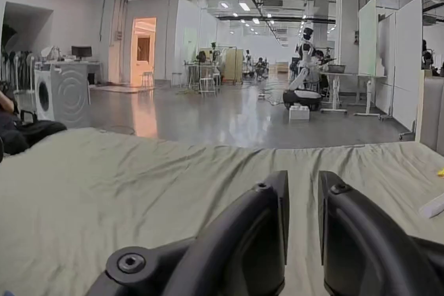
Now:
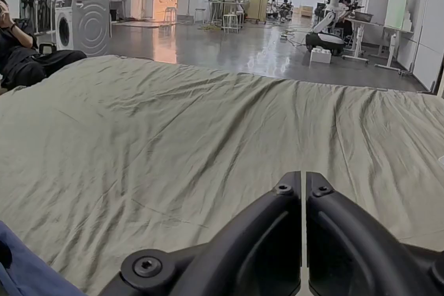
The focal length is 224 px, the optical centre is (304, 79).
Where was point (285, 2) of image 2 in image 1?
[260, 60]
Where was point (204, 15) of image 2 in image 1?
[181, 79]
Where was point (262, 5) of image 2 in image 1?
[238, 65]
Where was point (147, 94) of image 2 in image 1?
[129, 174]
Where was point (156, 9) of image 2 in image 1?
[134, 73]
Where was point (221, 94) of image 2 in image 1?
[199, 171]
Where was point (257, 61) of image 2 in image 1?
[237, 124]
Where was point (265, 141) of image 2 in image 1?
hidden
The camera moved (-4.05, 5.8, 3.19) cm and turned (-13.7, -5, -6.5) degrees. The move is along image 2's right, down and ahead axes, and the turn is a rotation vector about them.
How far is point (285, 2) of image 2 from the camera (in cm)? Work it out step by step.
In image 1: (260, 60)
Lens distortion: small
With the camera's turn undone = (260, 60) rotated by (13.7, 5, 6.5) degrees = (284, 0)
Parallax in y = 0 - 2 = -2 px, too small to triangulate
Estimated depth ≈ 675.4 cm
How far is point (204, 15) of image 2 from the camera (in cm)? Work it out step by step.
In image 1: (181, 79)
Lens distortion: too large to triangulate
Estimated depth ≈ 639.1 cm
